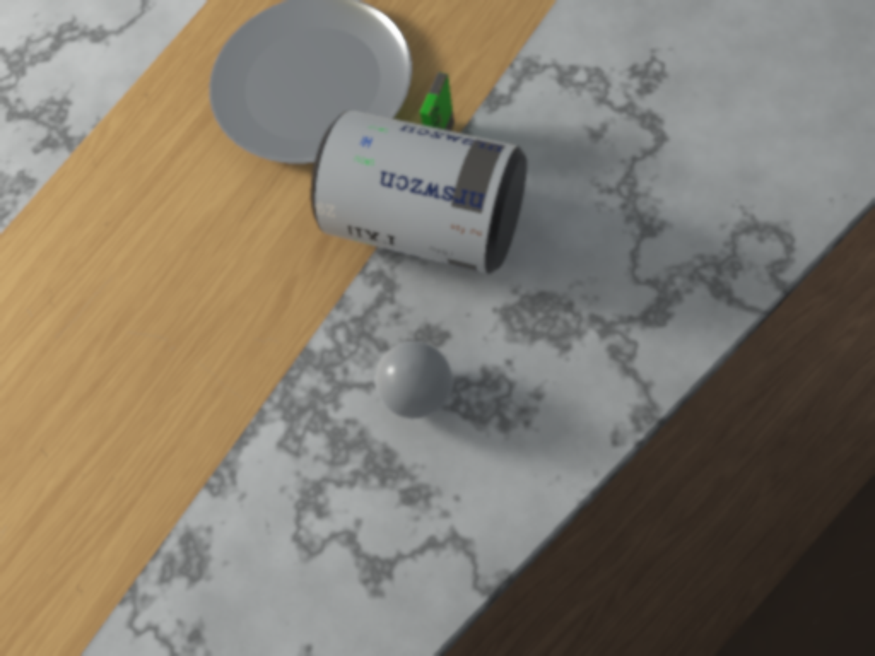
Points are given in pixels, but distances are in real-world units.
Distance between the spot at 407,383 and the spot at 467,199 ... 10.3 cm
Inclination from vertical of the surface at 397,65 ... 70 degrees
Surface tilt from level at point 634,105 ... 0 degrees
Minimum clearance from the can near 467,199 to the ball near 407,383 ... 4.9 cm
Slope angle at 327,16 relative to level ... 17 degrees
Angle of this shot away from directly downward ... 23 degrees
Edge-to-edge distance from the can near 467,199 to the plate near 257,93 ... 1.1 cm
